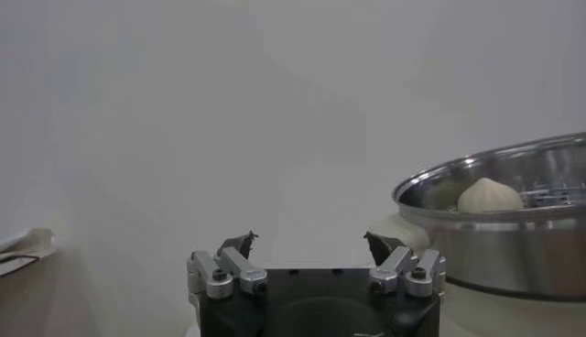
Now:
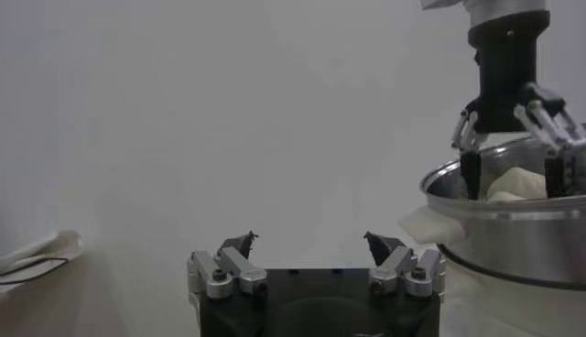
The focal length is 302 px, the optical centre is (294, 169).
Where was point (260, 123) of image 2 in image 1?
[242, 125]
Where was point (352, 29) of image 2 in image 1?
[337, 36]
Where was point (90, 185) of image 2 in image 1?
[65, 182]
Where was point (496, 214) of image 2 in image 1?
[461, 224]
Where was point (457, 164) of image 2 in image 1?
[428, 174]
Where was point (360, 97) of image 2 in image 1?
[342, 103]
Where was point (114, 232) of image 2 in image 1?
[89, 230]
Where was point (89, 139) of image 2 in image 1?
[66, 135]
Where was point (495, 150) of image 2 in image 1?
[465, 161]
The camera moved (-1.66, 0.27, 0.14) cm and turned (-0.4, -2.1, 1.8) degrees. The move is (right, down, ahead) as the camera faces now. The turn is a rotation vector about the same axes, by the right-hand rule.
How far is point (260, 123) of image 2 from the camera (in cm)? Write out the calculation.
In image 1: (242, 125)
Lens distortion: small
With the camera's turn undone = (242, 125) rotated by (0.4, 2.1, -1.8) degrees = (252, 125)
Disparity in x = 252 − 260 = -8 px, too small to triangulate
Estimated depth ≈ 62.7 cm
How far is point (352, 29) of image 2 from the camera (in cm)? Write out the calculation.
In image 1: (337, 36)
Lens distortion: small
With the camera's turn undone = (337, 36) rotated by (0.4, 2.1, -1.8) degrees = (344, 31)
Disparity in x = 344 − 352 = -8 px, too small to triangulate
Estimated depth ≈ 61.6 cm
